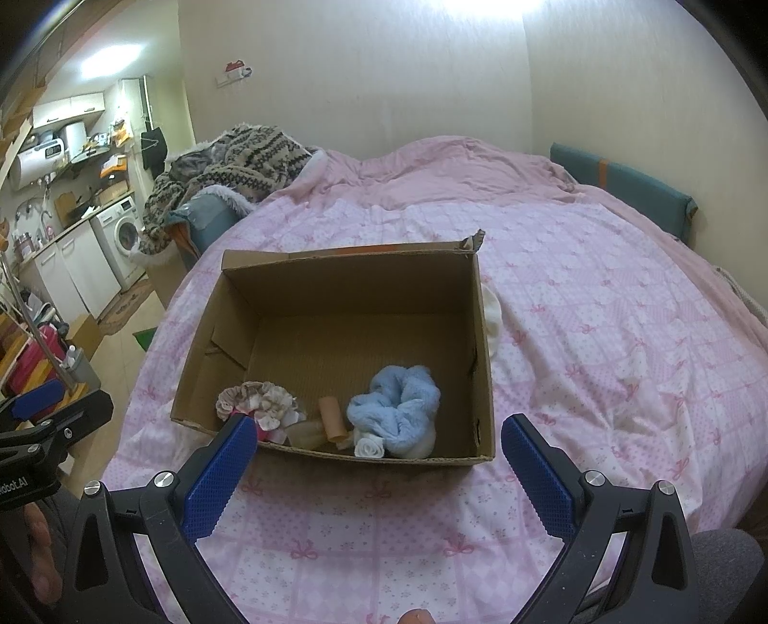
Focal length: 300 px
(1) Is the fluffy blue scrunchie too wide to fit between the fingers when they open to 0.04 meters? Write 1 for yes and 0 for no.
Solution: 1
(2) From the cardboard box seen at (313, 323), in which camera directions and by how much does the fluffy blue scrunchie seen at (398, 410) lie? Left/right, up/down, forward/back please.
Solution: 0.10 meters right / 0.08 meters down / 0.13 meters back
